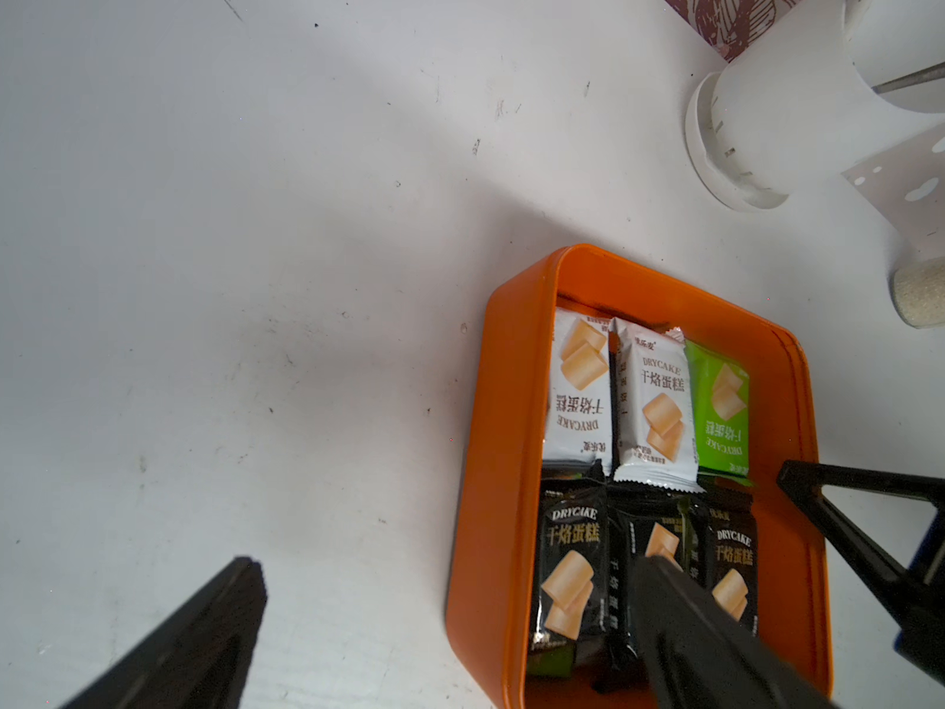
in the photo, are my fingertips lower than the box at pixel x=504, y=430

Yes.

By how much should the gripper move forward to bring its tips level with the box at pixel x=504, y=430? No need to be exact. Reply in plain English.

75 millimeters along the approach axis.

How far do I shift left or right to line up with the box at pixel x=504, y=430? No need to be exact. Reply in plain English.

My estimate is 22 millimeters right.

